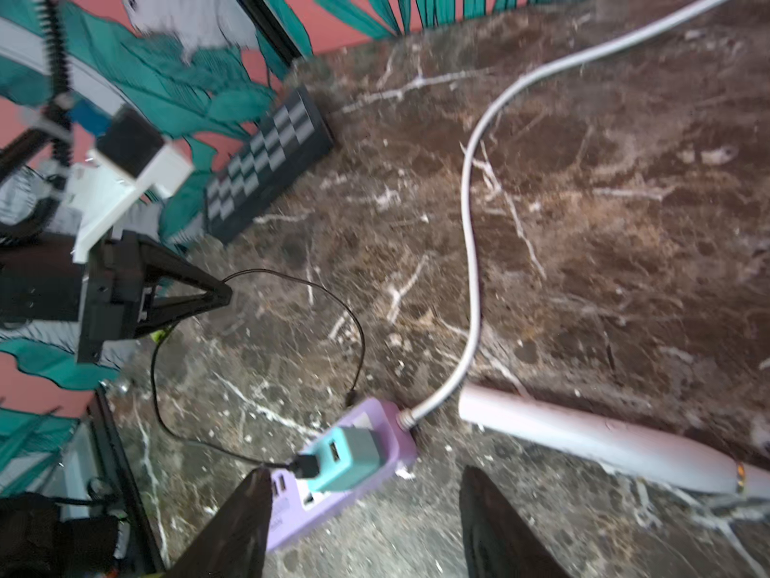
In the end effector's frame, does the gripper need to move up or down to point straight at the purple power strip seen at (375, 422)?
down

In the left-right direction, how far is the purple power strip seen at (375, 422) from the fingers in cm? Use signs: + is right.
0.9

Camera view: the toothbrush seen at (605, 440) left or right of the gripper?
right

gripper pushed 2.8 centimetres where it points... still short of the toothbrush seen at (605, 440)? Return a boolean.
true

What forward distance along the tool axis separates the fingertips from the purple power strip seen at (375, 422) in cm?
12.1

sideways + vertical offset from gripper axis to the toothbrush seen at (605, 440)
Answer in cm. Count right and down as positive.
(13.5, 6.0)

